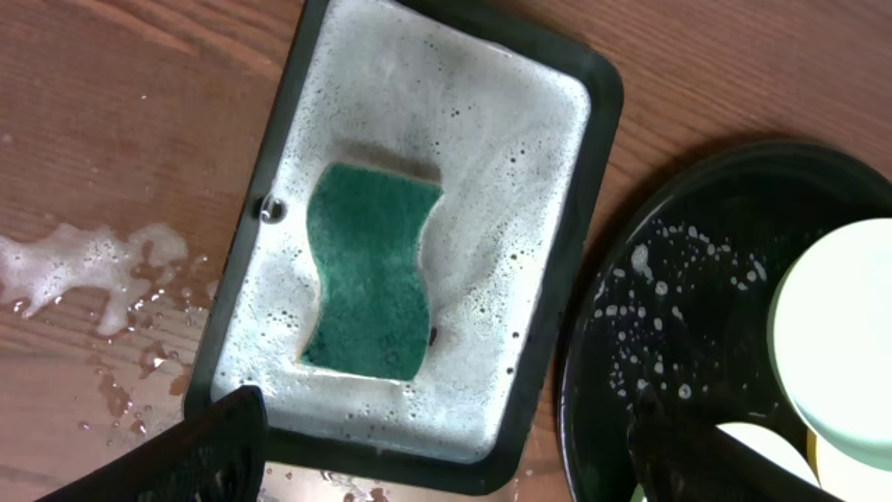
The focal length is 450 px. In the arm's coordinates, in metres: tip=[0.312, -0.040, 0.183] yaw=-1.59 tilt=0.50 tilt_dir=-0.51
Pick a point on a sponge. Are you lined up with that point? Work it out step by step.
Sponge: pixel (371, 272)
Where the gripper would land: (373, 307)
Gap right in the picture ~ -0.001 m
Gap up in the picture ~ 0.019 m
Picture right, in the arm's axes = (cos(yaw), sin(yaw)) = (cos(-1.59), sin(-1.59)) = (-0.019, -1.000)
Picture up, in the arm's axes = (-sin(yaw), cos(yaw)) = (1.000, -0.019)
Move = gap right * picture right + gap up * picture up = -0.001 * (-0.019, -1.000) + 0.019 * (1.000, -0.019) = (0.019, 0.001) m
Target = tip + move = (0.312, -0.040) + (0.019, 0.001) = (0.331, -0.039) m
Length of the move = sqrt(0.019**2 + 0.001**2) = 0.019 m
Lined up (within 0.02 m)? 0.019 < 0.02, so yes
